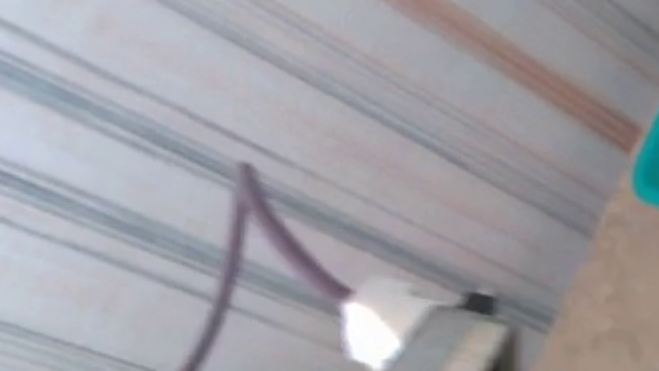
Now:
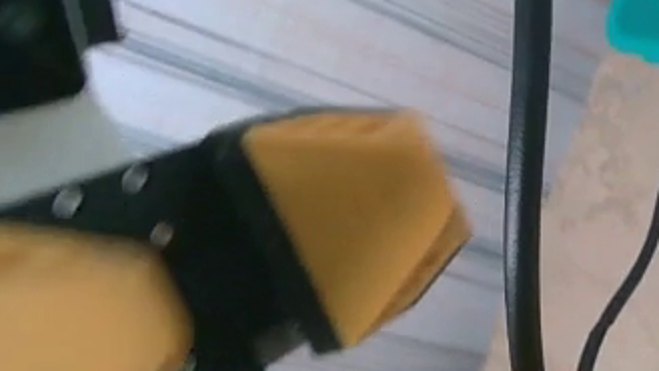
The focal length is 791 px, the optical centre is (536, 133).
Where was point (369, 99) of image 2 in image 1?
[393, 218]
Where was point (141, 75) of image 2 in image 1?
[190, 181]
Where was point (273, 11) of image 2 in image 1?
[317, 131]
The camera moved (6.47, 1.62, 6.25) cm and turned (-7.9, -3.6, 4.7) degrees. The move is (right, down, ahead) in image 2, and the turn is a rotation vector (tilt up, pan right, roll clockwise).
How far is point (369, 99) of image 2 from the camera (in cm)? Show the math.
In image 1: (393, 218)
Lens distortion: small
Without the rotation = (393, 218) rotated by (7.9, 3.6, -4.7) degrees = (447, 118)
Disparity in x = 447 - 369 = 78 px
Pixels from centre = 447 - 536 = -89 px
Depth = (focal length · move right - pixels from centre · move ahead) / disparity = (791 · 6.47 - (-89) · 6.25) / 78 = (5117.77 - (-556.25)) / 78 = 5674.02 / 78 = 72.7 cm
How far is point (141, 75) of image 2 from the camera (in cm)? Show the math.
In image 1: (190, 181)
Lens distortion: small
Without the rotation = (190, 181) rotated by (7.9, 3.6, -4.7) degrees = (249, 98)
Disparity in x = 249 - 141 = 108 px
Pixels from centre = 249 - 536 = -287 px
Depth = (focal length · move right - pixels from centre · move ahead) / disparity = (791 · 6.47 - (-287) · 6.25) / 108 = (5117.77 - (-1793.75)) / 108 = 6911.52 / 108 = 64.0 cm
